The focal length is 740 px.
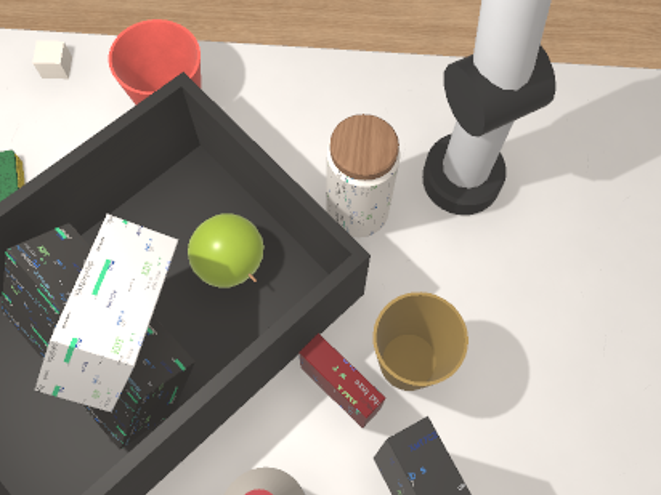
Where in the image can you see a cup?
(153, 56)

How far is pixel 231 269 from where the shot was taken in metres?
0.71

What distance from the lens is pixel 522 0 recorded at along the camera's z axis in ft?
1.71

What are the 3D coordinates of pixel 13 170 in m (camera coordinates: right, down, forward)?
(-0.326, -0.080, 0.788)

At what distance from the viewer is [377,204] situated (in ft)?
2.35

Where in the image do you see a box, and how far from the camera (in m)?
[106,314], 0.566 m

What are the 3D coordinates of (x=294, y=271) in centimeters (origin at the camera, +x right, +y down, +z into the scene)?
(-3.7, 2.5, 77.7)

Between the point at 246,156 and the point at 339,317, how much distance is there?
0.626ft

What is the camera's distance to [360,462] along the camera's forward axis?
0.71 m

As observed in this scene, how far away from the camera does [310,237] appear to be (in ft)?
2.41

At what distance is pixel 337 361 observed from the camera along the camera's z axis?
67.3 centimetres

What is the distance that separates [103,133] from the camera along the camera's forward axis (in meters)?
0.70

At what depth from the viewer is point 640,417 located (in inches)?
28.65

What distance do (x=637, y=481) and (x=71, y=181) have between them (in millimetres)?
616
